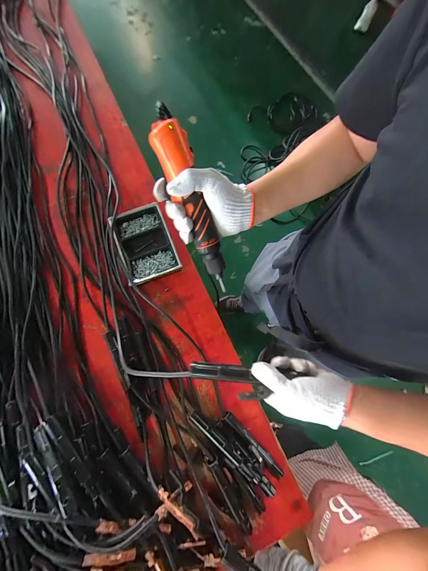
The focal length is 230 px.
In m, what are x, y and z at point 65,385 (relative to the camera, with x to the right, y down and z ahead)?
(-0.386, 0.259, 0.612)

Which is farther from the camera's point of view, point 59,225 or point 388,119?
point 59,225

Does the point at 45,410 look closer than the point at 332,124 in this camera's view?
No

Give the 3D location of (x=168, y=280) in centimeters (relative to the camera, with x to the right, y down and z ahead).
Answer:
(-13.4, -1.4, 68.9)

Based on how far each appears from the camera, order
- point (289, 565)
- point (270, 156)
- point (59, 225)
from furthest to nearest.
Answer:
point (270, 156) → point (59, 225) → point (289, 565)

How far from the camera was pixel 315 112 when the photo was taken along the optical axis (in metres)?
2.27

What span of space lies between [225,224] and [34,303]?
614 millimetres

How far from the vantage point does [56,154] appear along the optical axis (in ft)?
2.53

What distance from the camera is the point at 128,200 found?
751 mm

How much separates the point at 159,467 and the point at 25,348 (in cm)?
46.5

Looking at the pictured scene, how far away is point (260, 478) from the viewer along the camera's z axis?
552 millimetres

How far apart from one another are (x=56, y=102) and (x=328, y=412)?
1181 millimetres

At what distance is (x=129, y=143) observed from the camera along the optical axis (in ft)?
2.63

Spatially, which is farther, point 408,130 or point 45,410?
point 45,410

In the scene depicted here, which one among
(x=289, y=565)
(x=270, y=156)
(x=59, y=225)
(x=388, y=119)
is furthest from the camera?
(x=270, y=156)

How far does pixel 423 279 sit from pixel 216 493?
2.186ft

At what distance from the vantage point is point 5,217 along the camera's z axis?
71.0 cm

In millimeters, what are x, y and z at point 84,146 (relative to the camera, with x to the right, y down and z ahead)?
(-431, -461, 779)

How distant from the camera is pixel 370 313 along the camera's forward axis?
0.908 feet

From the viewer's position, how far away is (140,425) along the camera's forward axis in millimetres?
589

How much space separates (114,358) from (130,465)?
0.25 metres

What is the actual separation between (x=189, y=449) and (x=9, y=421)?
17.19 inches

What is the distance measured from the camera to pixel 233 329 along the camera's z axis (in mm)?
1523
